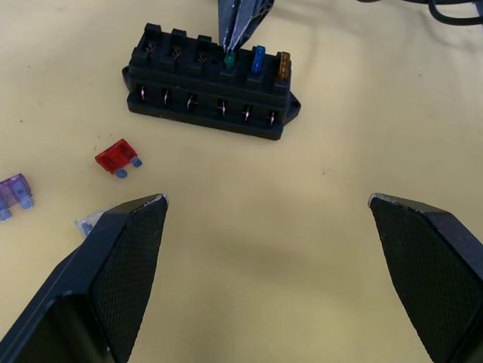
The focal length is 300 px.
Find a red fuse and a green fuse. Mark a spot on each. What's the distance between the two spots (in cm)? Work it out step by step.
Red fuse: pixel (118, 158), depth ≈ 16.8 cm
Green fuse: pixel (227, 60), depth ≈ 17.1 cm
Difference across the image ≈ 8.3 cm
Depth difference = 17.1 − 16.8 = 0.3 cm
Total distance = √(difference across the image² + depth difference²) = √(8.3² + 0.3²) = 8.3 cm
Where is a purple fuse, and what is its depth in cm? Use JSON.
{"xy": [14, 190], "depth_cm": 15.4}
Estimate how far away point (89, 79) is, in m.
0.210
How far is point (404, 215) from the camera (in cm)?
8.3
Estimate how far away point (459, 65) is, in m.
0.255
